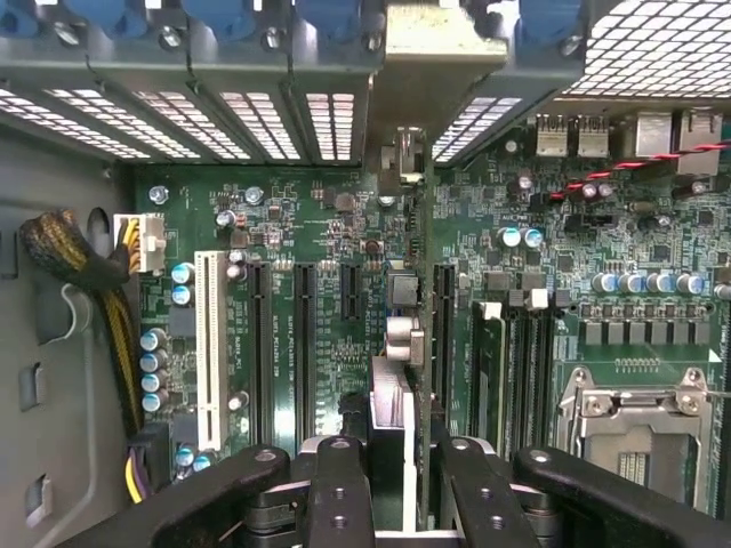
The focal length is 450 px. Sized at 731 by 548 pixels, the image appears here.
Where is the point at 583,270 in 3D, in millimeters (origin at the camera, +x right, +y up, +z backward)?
(100, 4, -205)

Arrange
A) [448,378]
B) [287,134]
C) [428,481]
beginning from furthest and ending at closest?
[448,378], [287,134], [428,481]

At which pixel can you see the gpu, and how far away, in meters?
(418,297), 0.129 meters

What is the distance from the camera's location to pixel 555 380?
0.209m

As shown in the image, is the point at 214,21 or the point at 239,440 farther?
the point at 239,440

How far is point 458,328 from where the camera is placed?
0.670 feet

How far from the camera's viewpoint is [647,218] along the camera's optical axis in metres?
0.200

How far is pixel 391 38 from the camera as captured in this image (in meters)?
0.087

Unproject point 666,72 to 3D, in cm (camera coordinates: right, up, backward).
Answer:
(9.6, 6.6, -14.2)

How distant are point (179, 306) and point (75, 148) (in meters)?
0.073

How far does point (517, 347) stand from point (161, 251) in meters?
0.163

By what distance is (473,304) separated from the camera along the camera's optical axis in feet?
0.667

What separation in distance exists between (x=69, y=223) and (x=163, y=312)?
73 millimetres

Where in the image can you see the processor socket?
(634, 417)

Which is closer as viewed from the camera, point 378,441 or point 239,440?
point 378,441

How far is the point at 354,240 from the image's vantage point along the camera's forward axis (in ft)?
0.657

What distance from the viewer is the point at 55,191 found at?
0.495 feet

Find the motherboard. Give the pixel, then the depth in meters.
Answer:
[344,250], 0.200 meters

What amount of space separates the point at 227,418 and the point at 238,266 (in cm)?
6.8

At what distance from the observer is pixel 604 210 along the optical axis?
204 millimetres
